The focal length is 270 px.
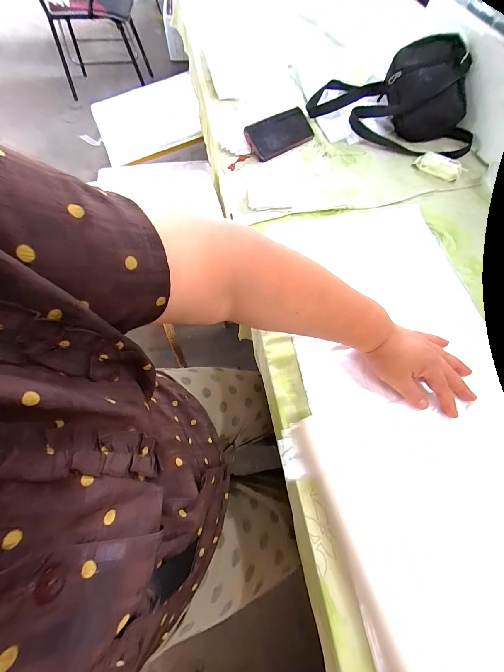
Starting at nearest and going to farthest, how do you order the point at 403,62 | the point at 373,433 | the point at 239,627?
the point at 373,433 < the point at 403,62 < the point at 239,627

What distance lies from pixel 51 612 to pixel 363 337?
322mm

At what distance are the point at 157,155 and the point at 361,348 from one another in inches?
57.92

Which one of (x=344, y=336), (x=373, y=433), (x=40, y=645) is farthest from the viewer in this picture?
(x=373, y=433)

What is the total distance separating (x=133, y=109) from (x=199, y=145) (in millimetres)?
396

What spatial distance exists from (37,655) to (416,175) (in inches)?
31.79

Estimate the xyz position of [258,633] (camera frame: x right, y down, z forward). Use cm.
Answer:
(1.6, 74.3, 66.6)

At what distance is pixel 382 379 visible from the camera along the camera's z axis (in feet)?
1.137

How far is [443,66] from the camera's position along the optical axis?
0.571m

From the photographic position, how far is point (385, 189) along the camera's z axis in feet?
1.790

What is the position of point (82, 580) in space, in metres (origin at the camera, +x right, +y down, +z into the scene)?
(-0.093, 0.134, 0.145)

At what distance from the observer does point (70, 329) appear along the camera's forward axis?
0.487ft

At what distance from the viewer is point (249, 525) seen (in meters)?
0.446

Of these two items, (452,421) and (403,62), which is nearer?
(452,421)

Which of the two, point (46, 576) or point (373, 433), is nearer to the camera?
point (46, 576)

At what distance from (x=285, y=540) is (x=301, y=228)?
554mm

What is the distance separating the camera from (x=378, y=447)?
1.113ft

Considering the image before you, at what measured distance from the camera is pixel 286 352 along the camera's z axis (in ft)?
1.283

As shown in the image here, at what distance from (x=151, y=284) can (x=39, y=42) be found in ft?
9.316

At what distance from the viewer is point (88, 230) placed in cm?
15.1

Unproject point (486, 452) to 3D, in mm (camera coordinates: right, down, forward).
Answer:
(297, 148, 337)

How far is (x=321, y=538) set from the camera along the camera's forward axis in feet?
0.960

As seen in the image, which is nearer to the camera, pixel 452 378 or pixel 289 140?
pixel 452 378
